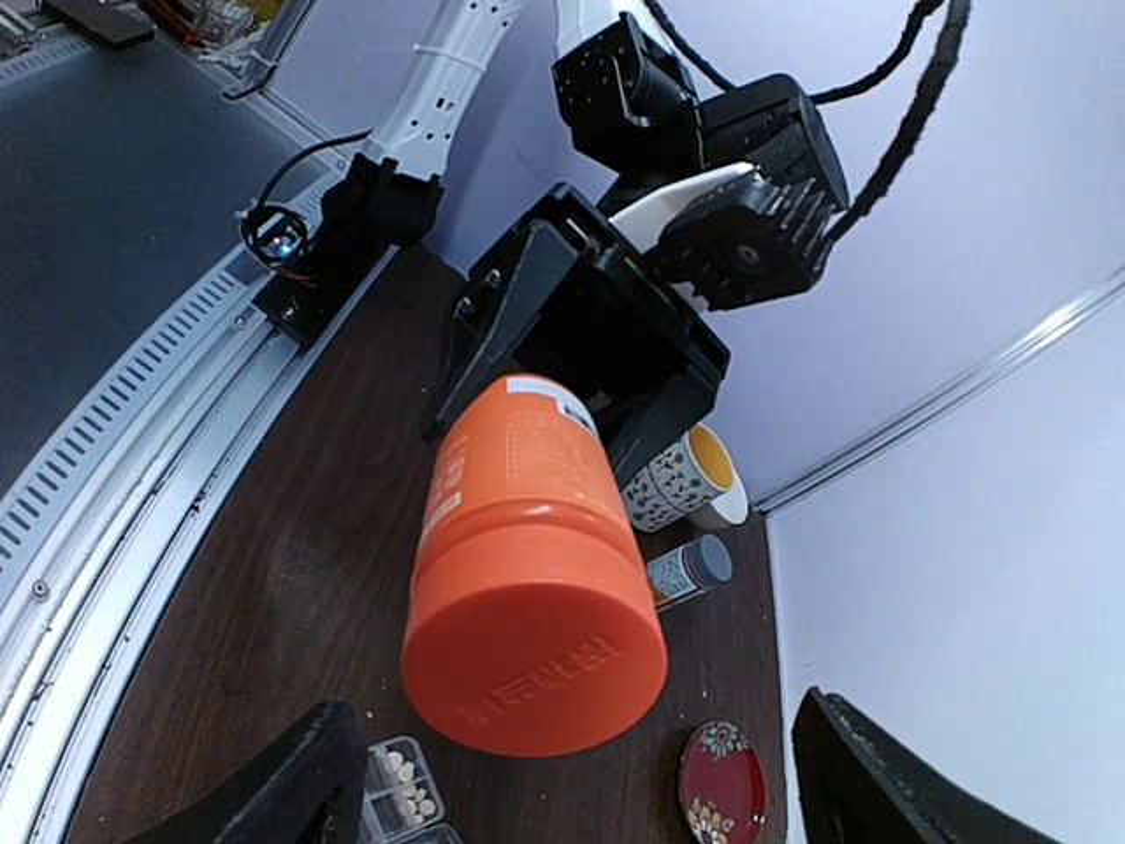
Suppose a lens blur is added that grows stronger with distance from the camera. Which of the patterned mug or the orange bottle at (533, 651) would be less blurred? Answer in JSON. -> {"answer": "the orange bottle"}
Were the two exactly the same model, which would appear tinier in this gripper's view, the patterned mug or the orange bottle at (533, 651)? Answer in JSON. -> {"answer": "the patterned mug"}
